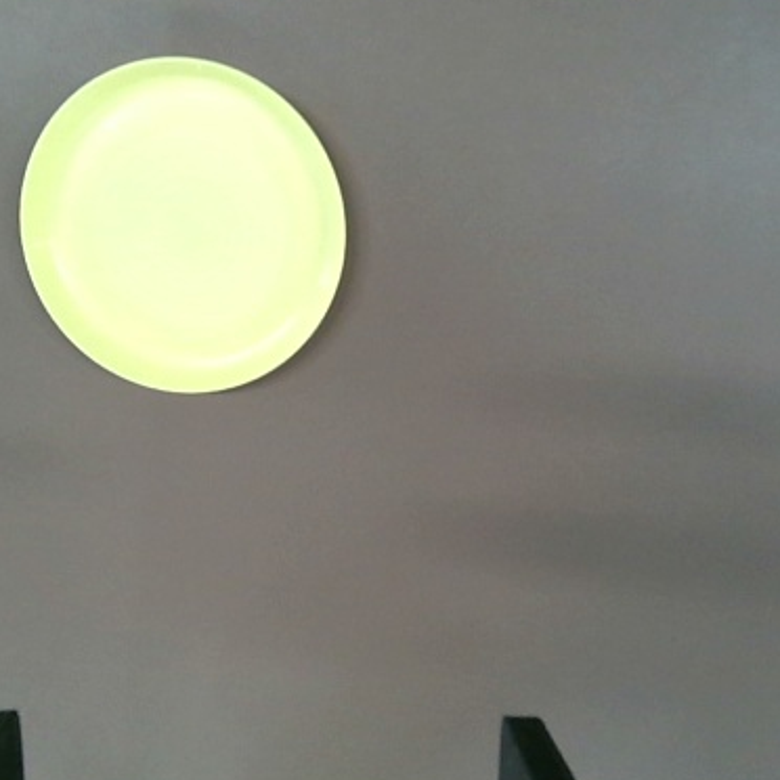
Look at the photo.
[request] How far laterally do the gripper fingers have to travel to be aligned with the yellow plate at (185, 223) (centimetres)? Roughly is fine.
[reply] 7 centimetres to the left or so.
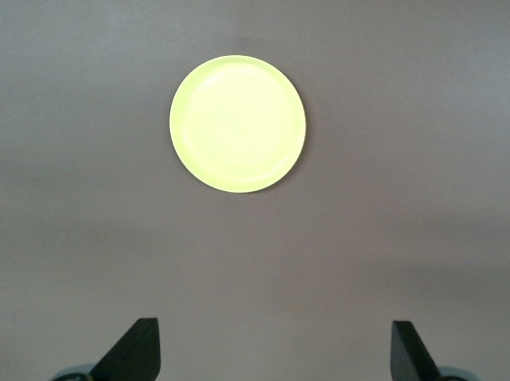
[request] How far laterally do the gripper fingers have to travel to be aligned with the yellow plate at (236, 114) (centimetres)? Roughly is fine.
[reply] 8 centimetres to the left or so.
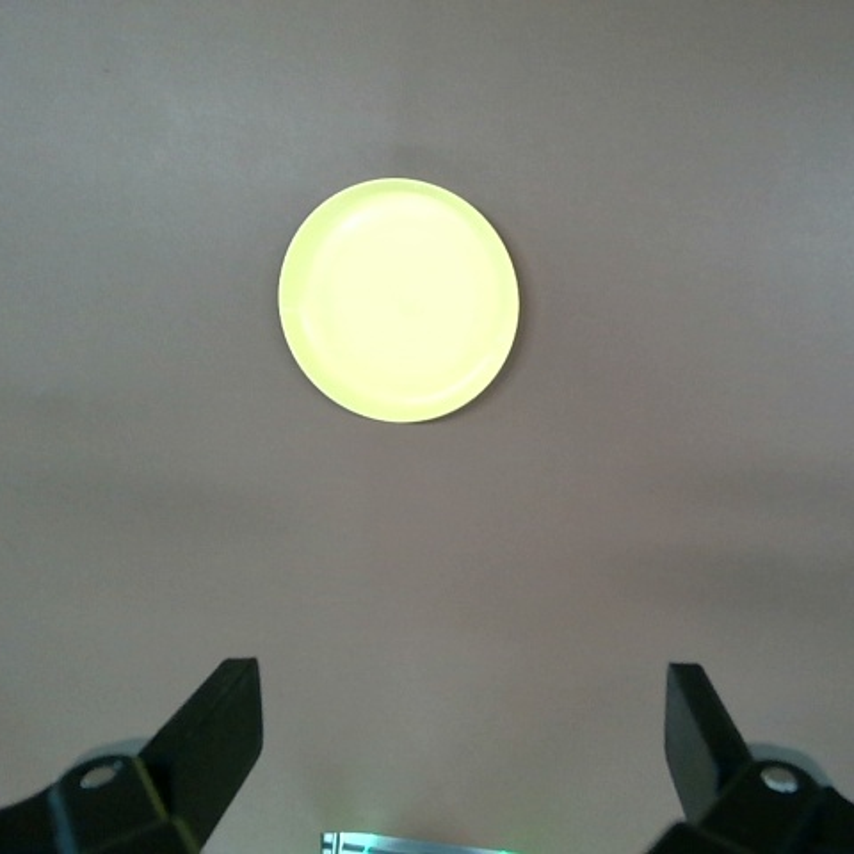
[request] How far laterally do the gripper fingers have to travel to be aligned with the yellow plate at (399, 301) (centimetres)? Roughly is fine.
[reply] 8 centimetres to the left or so.
